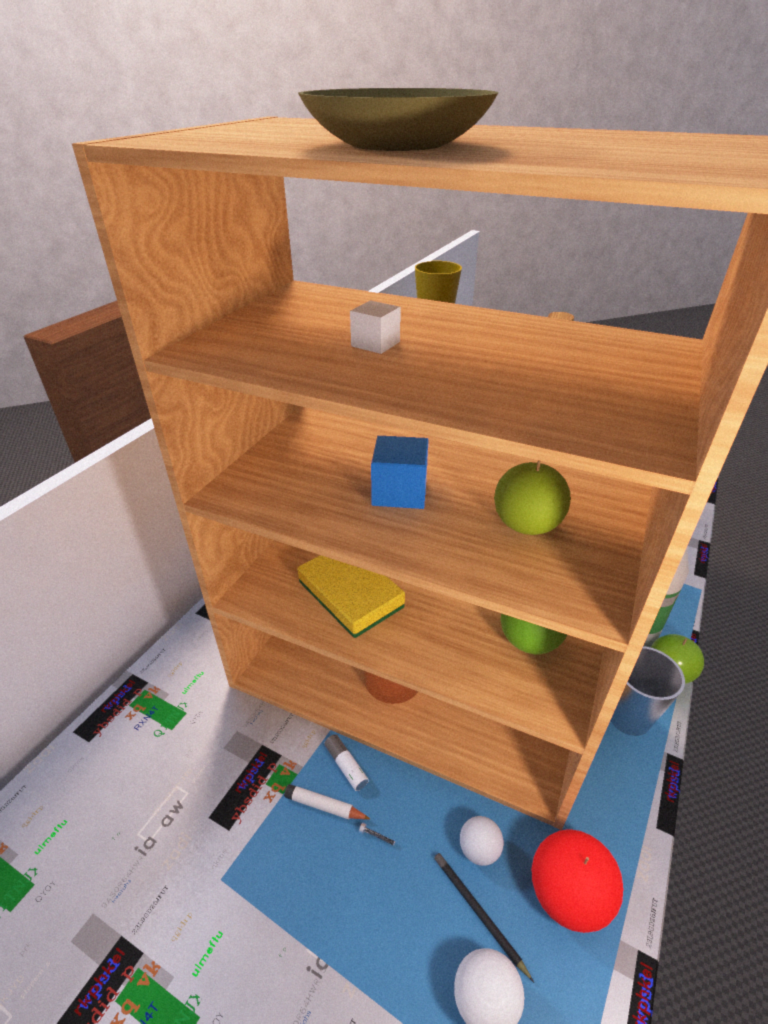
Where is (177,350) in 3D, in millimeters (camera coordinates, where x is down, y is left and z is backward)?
(-133, 170, -470)

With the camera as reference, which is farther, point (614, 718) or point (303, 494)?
point (614, 718)

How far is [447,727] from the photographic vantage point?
0.678m

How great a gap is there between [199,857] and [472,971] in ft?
0.929

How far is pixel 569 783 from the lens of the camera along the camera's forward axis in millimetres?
553

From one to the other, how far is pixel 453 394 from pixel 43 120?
8.087ft

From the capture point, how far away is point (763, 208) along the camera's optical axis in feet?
0.796

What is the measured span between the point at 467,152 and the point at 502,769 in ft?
1.935

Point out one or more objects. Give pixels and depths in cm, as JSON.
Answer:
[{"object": "bowl", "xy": [398, 115], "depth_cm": 30.4}, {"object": "block", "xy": [399, 471], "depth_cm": 51.3}]

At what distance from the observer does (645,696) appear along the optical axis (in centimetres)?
61.8

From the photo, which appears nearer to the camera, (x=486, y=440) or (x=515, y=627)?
(x=486, y=440)

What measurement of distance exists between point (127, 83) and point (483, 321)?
231.3 cm

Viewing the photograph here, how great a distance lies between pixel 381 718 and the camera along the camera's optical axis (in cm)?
68.8

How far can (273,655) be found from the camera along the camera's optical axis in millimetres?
761

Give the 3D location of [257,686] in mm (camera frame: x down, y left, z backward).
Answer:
(221, 160, -723)

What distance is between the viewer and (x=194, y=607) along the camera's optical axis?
84.0cm

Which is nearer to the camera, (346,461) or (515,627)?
(515,627)

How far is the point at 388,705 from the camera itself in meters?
0.702
